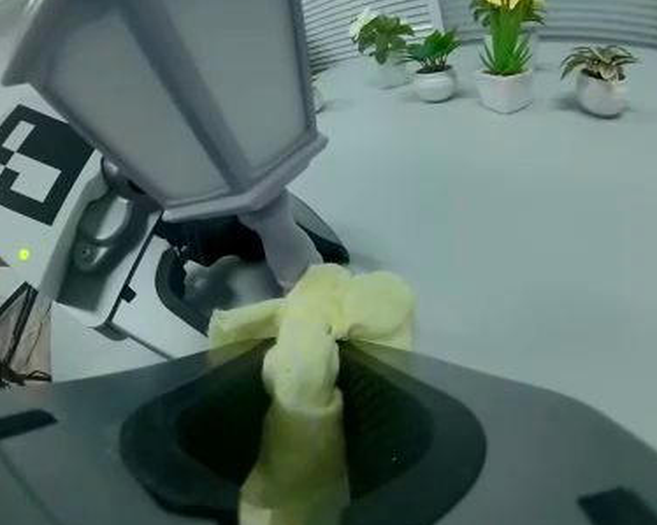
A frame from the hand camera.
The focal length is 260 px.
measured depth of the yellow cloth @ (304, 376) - 7 cm.
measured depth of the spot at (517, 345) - 12 cm.
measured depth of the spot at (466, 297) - 15 cm.
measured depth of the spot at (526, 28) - 25 cm.
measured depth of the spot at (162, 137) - 5 cm.
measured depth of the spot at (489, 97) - 25 cm.
